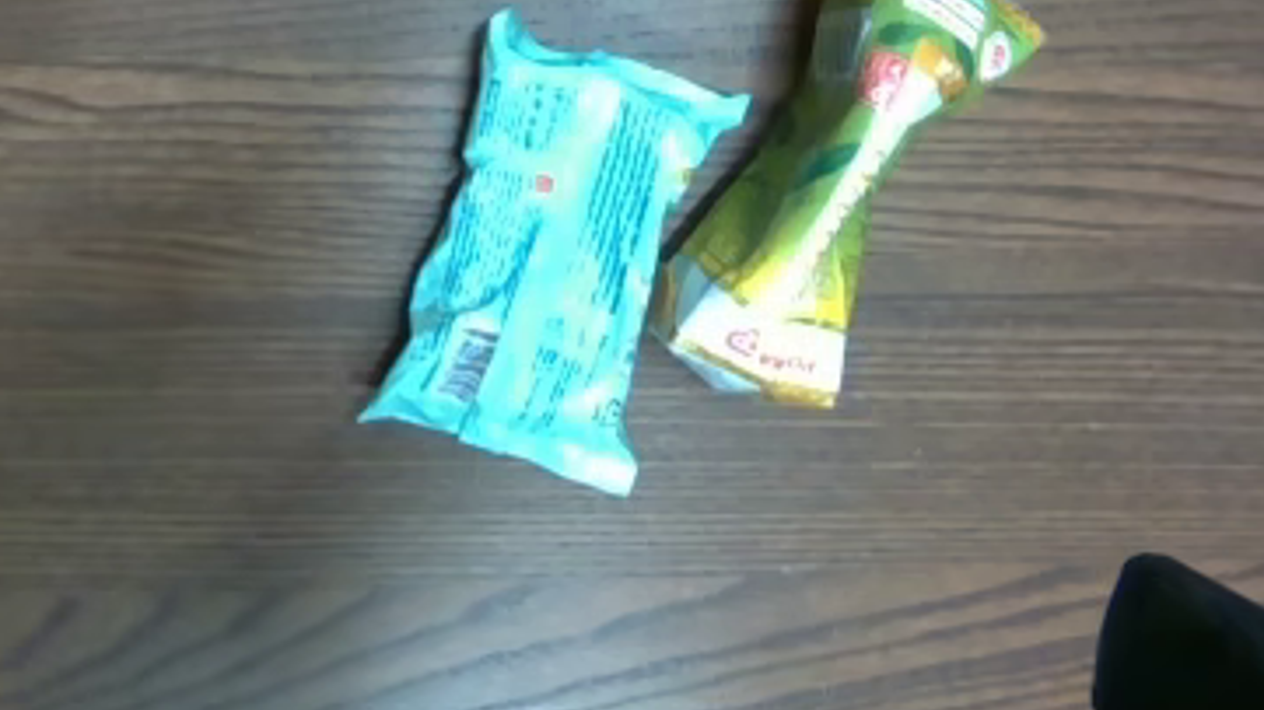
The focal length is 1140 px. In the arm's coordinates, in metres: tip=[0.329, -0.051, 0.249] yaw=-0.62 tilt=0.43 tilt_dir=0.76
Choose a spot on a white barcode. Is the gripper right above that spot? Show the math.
White barcode: pixel (474, 351)
Spot straight below the gripper: (407, 304)
Offset right in the image ≈ 0.019 m
Offset up in the image ≈ -0.012 m
Image right, in the arm's axes = (cos(yaw), sin(yaw)) = (cos(-0.62), sin(-0.62)) = (0.814, -0.581)
Image up, in the arm's axes = (-sin(yaw), cos(yaw)) = (0.581, 0.814)
Move = offset right * image right + offset up * image up = 0.019 * (0.814, -0.581) + (-0.012) * (0.581, 0.814) = (0.008, -0.021) m
Target = tip + move = (0.329, -0.051) + (0.008, -0.021) = (0.337, -0.072) m
Length of the move = sqrt(0.008^2 + (-0.021)^2) = 0.022 m
Lined up (within 0.02 m)? 0.022 >= 0.02, so no
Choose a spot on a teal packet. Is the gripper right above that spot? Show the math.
Teal packet: pixel (593, 138)
Spot straight below the gripper: (407, 304)
Offset right in the image ≈ 0.052 m
Offset up in the image ≈ 0.049 m
Image right, in the arm's axes = (cos(yaw), sin(yaw)) = (cos(-0.62), sin(-0.62)) = (0.814, -0.581)
Image up, in the arm's axes = (-sin(yaw), cos(yaw)) = (0.581, 0.814)
Move = offset right * image right + offset up * image up = 0.052 * (0.814, -0.581) + 0.049 * (0.581, 0.814) = (0.071, 0.010) m
Target = tip + move = (0.329, -0.051) + (0.071, 0.010) = (0.400, -0.041) m
Length of the move = sqrt(0.071^2 + 0.010^2) = 0.072 m
Lined up (within 0.02 m)? 0.072 >= 0.02, so no
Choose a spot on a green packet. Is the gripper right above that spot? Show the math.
Green packet: pixel (926, 36)
Spot straight below the gripper: (407, 304)
Offset right in the image ≈ 0.132 m
Offset up in the image ≈ 0.076 m
Image right, in the arm's axes = (cos(yaw), sin(yaw)) = (cos(-0.62), sin(-0.62)) = (0.814, -0.581)
Image up, in the arm's axes = (-sin(yaw), cos(yaw)) = (0.581, 0.814)
Move = offset right * image right + offset up * image up = 0.132 * (0.814, -0.581) + 0.076 * (0.581, 0.814) = (0.152, -0.015) m
Target = tip + move = (0.329, -0.051) + (0.152, -0.015) = (0.481, -0.066) m
Length of the move = sqrt(0.152^2 + (-0.015)^2) = 0.153 m
Lined up (within 0.02 m)? 0.153 >= 0.02, so no
